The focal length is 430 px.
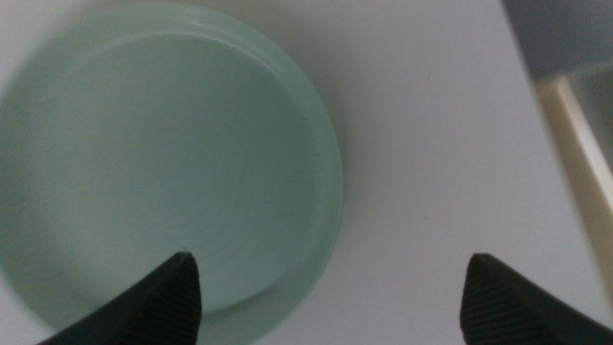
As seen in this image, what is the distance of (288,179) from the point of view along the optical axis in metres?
0.236

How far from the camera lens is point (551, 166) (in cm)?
23.8

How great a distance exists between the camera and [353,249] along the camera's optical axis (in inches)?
9.47

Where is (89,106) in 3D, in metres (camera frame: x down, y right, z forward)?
(-0.037, -0.114, 0.236)

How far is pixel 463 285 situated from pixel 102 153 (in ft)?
0.691

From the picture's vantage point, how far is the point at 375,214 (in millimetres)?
240

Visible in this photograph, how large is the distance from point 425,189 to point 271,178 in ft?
0.282

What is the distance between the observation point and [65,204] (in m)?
0.237

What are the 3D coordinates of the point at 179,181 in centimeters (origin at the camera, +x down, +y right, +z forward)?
(0.4, -6.6, 23.7)

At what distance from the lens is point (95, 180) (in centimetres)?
23.7

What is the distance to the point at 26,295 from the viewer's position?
232 mm

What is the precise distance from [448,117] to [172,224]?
0.163 metres

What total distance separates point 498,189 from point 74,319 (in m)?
0.242

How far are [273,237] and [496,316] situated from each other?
151 millimetres

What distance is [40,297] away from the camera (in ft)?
0.764

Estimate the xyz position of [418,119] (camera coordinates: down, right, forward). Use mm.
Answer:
(-31, 66, 243)

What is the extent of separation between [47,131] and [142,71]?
0.199ft

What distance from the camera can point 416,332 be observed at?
9.52 inches
